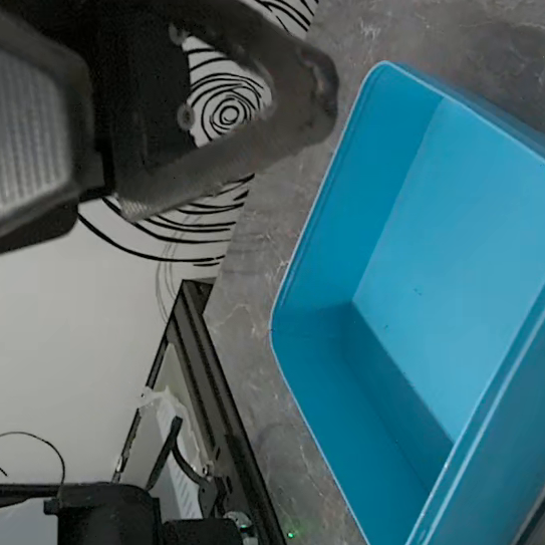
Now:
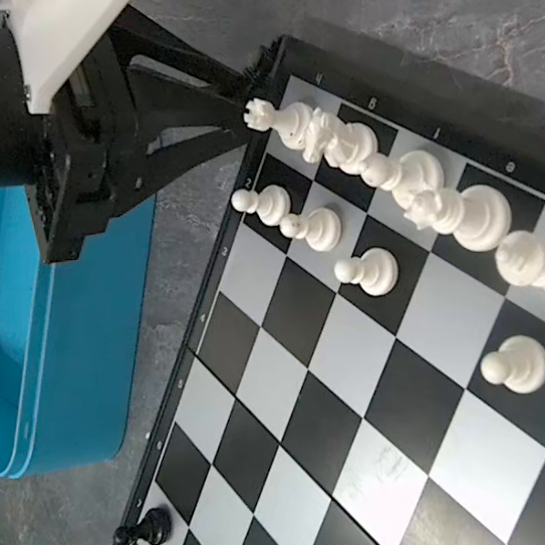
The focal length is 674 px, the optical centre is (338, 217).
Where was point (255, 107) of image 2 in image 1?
out of view
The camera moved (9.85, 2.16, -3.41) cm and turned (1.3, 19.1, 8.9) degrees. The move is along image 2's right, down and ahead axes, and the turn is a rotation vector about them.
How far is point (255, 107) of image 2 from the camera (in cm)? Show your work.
Same point in image 1: out of view, so can't triangulate
Estimated depth: about 27.5 cm
